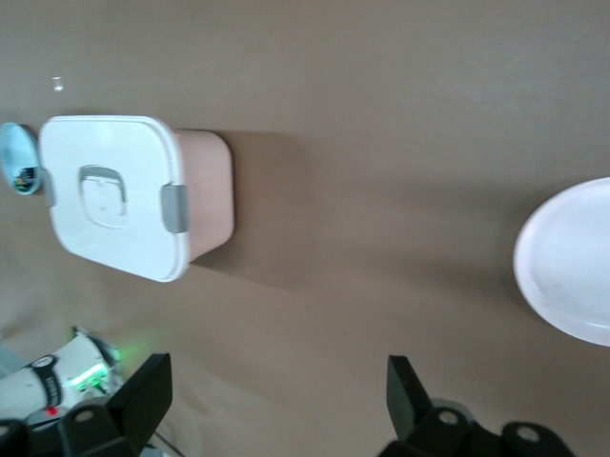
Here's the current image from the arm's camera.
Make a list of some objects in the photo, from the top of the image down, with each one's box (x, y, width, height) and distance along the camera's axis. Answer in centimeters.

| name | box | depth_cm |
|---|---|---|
| white plastic storage box | [40, 116, 194, 166] | 52.5 |
| light blue cup | [0, 123, 41, 72] | 95.5 |
| white round plate | [514, 178, 96, 168] | 40.7 |

